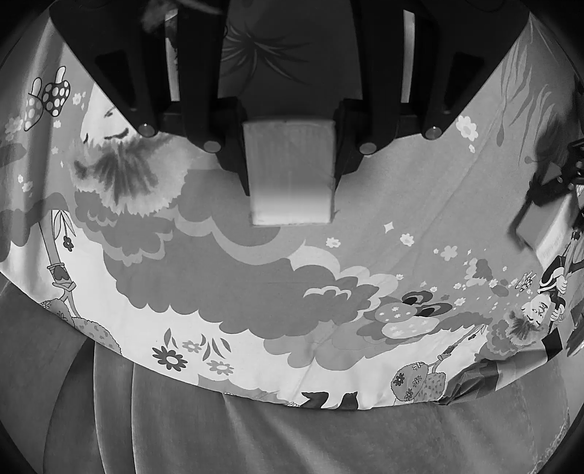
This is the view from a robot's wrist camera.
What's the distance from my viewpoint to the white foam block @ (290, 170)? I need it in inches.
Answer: 3.2
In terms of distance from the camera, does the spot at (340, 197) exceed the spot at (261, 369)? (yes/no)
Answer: No
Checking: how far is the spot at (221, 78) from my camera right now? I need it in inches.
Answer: 3.4
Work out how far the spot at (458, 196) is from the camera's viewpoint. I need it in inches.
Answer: 4.9
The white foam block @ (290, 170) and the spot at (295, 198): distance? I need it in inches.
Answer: 0.5
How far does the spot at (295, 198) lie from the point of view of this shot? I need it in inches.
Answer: 3.4
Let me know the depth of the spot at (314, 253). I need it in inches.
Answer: 6.3
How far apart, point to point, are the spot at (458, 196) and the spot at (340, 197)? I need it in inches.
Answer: 3.6
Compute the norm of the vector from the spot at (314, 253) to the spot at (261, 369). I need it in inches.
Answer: 6.7
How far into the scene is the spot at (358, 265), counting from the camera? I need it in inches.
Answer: 6.6
